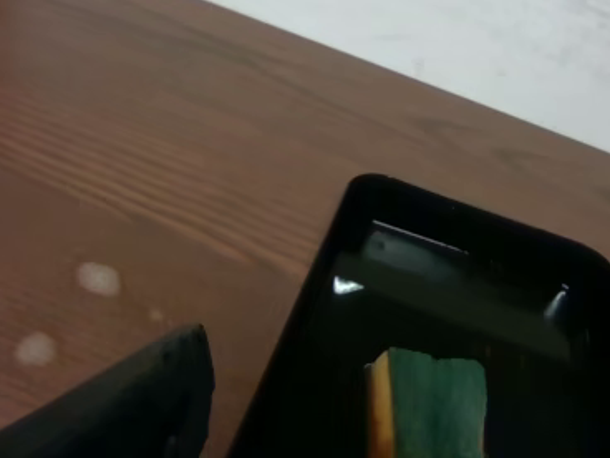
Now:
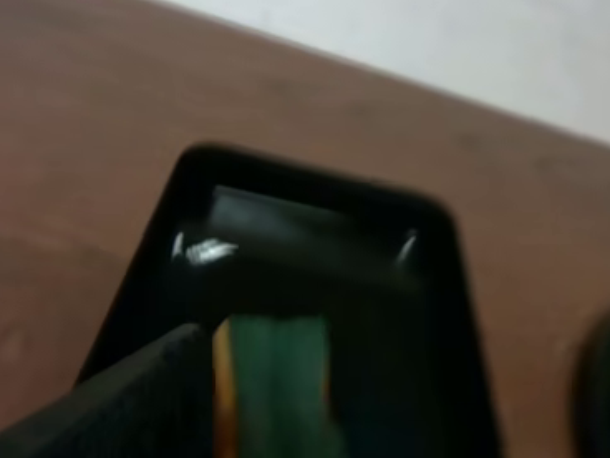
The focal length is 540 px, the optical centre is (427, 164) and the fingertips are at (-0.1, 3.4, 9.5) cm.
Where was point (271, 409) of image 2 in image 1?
[431, 449]
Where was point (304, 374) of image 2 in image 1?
[464, 418]
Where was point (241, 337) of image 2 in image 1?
[401, 371]
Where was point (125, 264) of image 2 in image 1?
[298, 283]
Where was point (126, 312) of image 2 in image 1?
[296, 330]
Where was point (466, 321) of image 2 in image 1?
out of view
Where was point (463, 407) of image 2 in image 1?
out of view
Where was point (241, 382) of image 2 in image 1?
[399, 417]
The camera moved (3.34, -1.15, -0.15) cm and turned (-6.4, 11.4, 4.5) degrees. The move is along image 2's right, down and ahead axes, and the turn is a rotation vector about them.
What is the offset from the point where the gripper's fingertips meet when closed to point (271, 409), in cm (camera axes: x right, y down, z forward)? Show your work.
Same point in image 1: (431, 449)
Lens distortion: small
Without the rotation = (431, 449) rotated by (6.4, -11.4, -4.5) degrees = (344, 382)
Disparity in x = 344 − 271 = 73 px
Pixels from centre = 344 − 427 = -83 px
Depth = (focal length × move right − pixels from centre × move ahead) ÷ disparity = (540 × 3.34 − (-83) × (-0.15)) ÷ 73 = (1803.6 − 12.45) ÷ 73 = 1791.15 ÷ 73 = 24.5 cm
Right of the camera = (x − centre x) × depth ÷ focal length = (271 − 427) × 24.5 ÷ 540 = -7.1 cm
Down from the camera = (y − centre y) × depth ÷ focal length = (409 − 164) × 24.5 ÷ 540 = 11.1 cm
From the fingertips = (right, down, depth) − fingertips = (-7.1, 11.1, 24.5) − (-0.1, 3.4, 9.5) = (-7.0, 7.7, 15.0) cm
Between the fingers? no
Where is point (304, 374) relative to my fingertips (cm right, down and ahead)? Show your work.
Same point in image 1: (464, 418)
Lens distortion: small
Without the rotation = (464, 418) rotated by (6.4, -11.4, -4.5) degrees = (374, 349)
Disparity in x = 374 − 304 = 70 px
Pixels from centre = 374 − 427 = -53 px
Depth = (focal length × move right − pixels from centre × move ahead) ÷ disparity = (540 × 3.34 − (-53) × (-0.15)) ÷ 70 = (1803.6 − 7.95) ÷ 70 = 1795.65 ÷ 70 = 25.7 cm
Right of the camera = (x − centre x) × depth ÷ focal length = (304 − 427) × 25.7 ÷ 540 = -5.9 cm
Down from the camera = (y − centre y) × depth ÷ focal length = (374 − 164) × 25.7 ÷ 540 = 10.0 cm
From the fingertips = (right, down, depth) − fingertips = (-5.9, 10.0, 25.7) − (-0.1, 3.4, 9.5) = (-5.8, 6.6, 16.2) cm
Between the fingers? no
